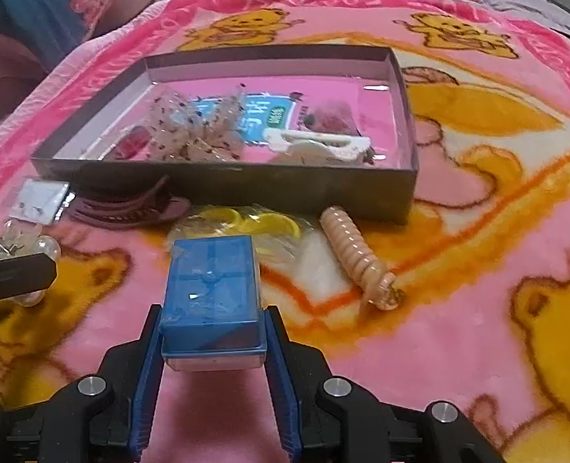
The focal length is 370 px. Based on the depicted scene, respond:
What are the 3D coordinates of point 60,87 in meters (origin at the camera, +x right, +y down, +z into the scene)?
(-0.350, -0.237, 0.471)

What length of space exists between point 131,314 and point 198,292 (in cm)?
9.9

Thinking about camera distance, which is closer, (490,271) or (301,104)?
(490,271)

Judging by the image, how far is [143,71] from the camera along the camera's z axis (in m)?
0.40

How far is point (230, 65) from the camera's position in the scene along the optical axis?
0.40 m

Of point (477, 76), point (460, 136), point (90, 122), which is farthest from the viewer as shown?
point (477, 76)

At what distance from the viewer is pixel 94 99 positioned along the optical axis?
0.33 m

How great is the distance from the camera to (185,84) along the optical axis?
40.5 centimetres

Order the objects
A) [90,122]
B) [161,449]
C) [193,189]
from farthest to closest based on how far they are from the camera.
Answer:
1. [90,122]
2. [193,189]
3. [161,449]

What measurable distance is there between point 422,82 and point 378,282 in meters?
0.29

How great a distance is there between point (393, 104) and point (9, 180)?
0.40 metres

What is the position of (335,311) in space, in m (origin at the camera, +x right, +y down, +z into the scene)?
(0.027, 0.041, 0.183)

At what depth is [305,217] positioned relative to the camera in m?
0.23

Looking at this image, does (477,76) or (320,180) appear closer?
(320,180)

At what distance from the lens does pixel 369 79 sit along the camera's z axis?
1.209ft

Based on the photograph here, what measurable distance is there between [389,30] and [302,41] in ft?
0.51

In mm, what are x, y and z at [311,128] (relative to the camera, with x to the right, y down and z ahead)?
(21, -75, 261)

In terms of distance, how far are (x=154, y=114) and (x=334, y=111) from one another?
5.76 inches

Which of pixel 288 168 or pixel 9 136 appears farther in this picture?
pixel 9 136

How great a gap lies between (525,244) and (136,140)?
31.9 cm

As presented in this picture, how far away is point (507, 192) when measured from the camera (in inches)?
9.42

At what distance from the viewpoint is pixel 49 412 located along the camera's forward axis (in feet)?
0.19

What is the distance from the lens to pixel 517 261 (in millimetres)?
196
